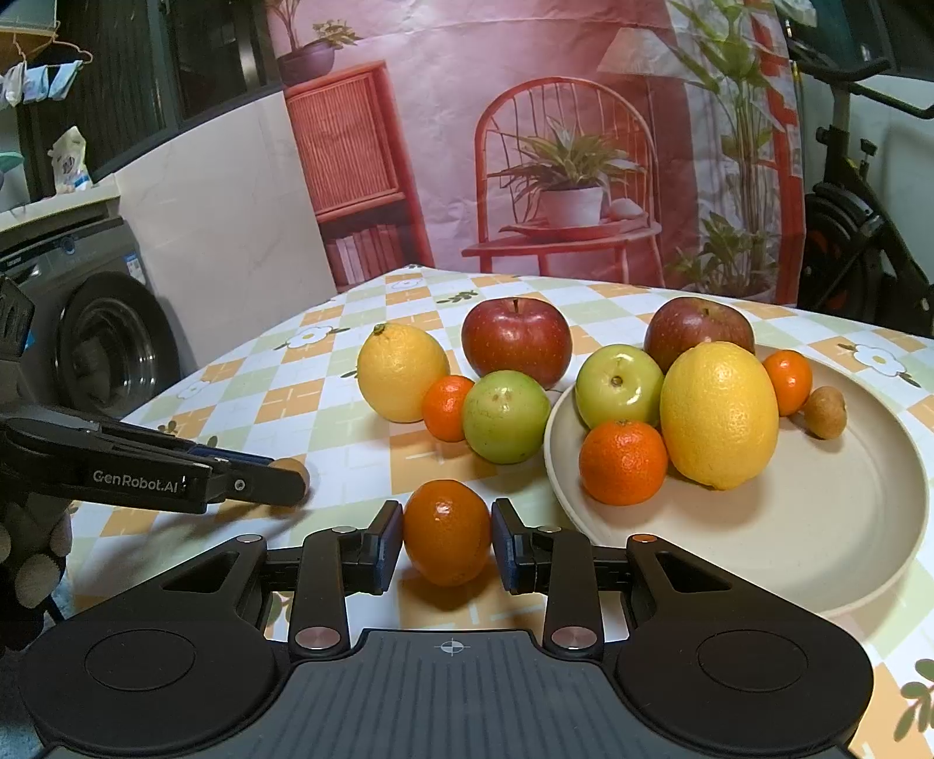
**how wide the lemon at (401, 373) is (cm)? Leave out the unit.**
4.7

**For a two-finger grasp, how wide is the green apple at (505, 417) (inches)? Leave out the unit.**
1.7

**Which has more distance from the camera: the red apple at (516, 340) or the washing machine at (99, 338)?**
washing machine

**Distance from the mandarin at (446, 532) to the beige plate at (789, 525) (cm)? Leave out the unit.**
14.6

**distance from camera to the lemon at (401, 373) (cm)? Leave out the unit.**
24.0

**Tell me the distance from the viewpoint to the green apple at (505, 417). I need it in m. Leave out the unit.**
0.195

